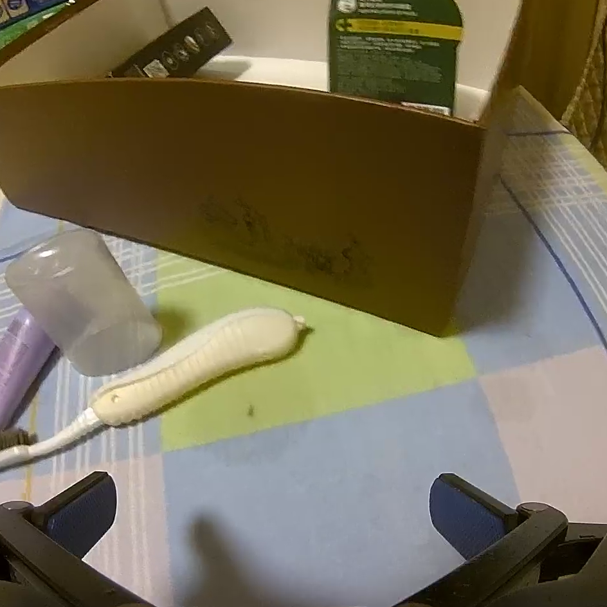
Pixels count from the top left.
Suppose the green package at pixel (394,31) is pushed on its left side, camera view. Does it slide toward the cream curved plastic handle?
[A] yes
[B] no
B
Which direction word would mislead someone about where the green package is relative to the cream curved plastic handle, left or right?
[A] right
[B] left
B
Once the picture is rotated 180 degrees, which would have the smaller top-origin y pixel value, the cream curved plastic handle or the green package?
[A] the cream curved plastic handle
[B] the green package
A
